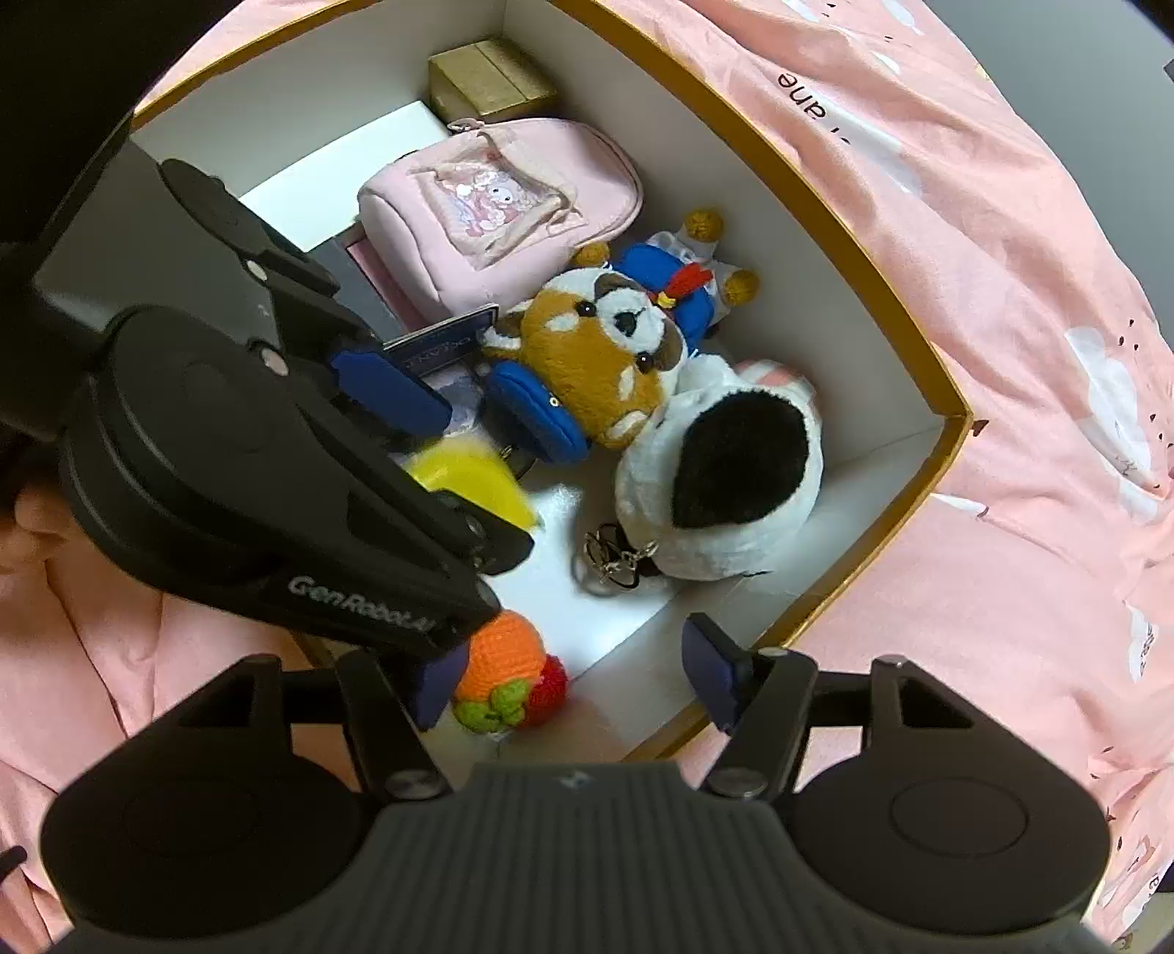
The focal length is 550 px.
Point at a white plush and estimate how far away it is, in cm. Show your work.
Position in the image: (719, 551)
Opposite edges: (649, 420), (803, 522)
Size in the image = √((803 - 649)² + (522 - 420)²) = 185 px
Physical size ≈ 6.6 cm
Distance from the camera = focal length × physical size / size in the image = 550 × 6.6 / 185 = 19.6 cm
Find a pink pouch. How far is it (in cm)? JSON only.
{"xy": [475, 220], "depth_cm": 20.1}
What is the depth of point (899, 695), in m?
0.073
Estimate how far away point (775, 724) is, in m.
0.072
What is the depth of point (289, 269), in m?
0.136
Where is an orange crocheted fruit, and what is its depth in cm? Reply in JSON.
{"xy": [507, 650], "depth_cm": 20.4}
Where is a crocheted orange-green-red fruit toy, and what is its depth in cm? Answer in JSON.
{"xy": [511, 687], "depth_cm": 19.9}
